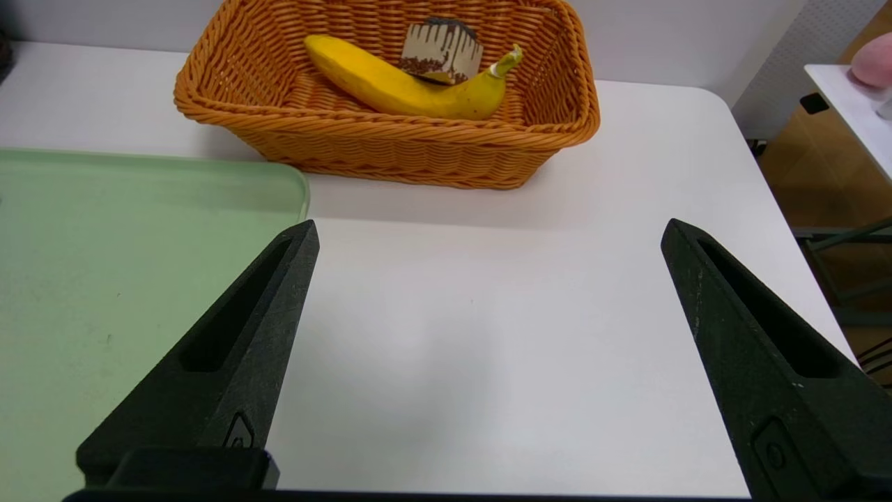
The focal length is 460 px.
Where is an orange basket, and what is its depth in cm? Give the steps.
Position in the image: (390, 140)
Opposite edges: (173, 94), (596, 94)
Apparent span = 596 - 173 = 423 px
Physical span ≈ 29.0 cm
Depth = focal length × physical span / apparent span = 460 × 29.0 / 423 = 31.5 cm
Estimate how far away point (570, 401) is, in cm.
28.6
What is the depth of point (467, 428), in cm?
27.2
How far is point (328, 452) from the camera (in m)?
0.259
